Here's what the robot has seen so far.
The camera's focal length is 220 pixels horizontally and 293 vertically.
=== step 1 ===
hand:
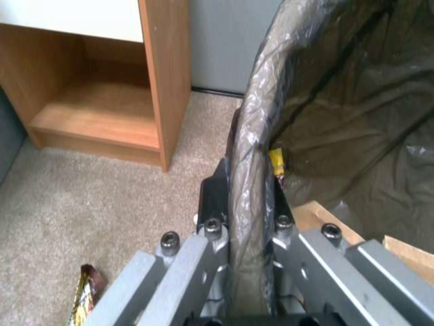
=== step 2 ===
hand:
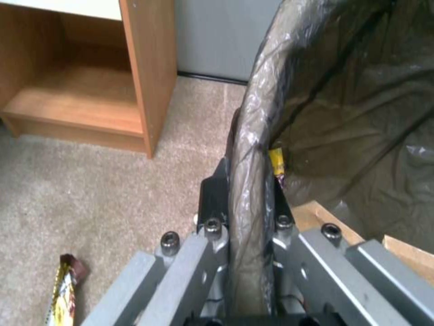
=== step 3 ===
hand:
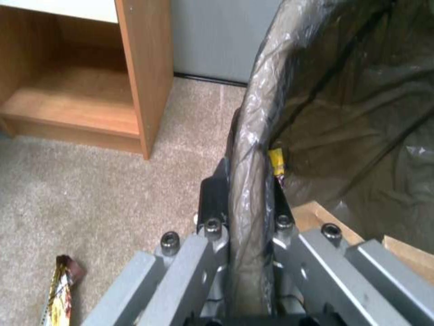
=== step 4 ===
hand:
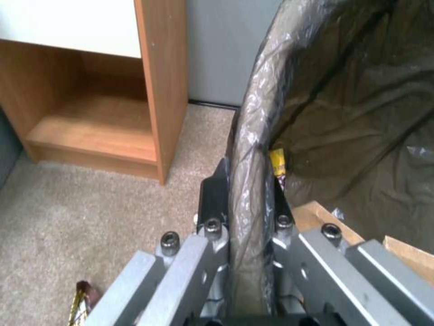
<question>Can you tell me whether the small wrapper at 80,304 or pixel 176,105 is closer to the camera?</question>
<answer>The small wrapper at 80,304</answer>
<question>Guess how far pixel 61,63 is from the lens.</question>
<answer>28.0 inches</answer>
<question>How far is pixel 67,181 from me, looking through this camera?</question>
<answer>24.3 inches</answer>
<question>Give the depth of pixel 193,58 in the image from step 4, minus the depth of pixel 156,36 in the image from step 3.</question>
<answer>6.6 inches</answer>
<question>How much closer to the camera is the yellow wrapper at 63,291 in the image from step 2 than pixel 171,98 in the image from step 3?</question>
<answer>13.2 inches</answer>
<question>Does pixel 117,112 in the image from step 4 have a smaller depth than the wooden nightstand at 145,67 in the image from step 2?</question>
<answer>Nope</answer>
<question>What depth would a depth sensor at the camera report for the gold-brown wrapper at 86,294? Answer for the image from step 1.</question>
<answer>17.4 inches</answer>
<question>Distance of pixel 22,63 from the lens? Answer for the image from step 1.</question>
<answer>22.9 inches</answer>
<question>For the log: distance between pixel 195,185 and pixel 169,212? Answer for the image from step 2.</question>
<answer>3.3 inches</answer>
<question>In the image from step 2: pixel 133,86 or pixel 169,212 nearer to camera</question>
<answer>Pixel 169,212</answer>
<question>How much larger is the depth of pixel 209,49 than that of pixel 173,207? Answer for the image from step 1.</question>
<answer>5.9 inches</answer>
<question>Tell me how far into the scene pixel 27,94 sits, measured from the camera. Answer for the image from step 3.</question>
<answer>24.2 inches</answer>
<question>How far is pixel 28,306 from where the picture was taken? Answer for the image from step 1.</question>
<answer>17.1 inches</answer>
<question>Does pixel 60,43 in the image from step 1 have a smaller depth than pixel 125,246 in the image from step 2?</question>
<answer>Nope</answer>
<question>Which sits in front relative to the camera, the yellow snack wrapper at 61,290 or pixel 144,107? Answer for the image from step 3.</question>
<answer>The yellow snack wrapper at 61,290</answer>
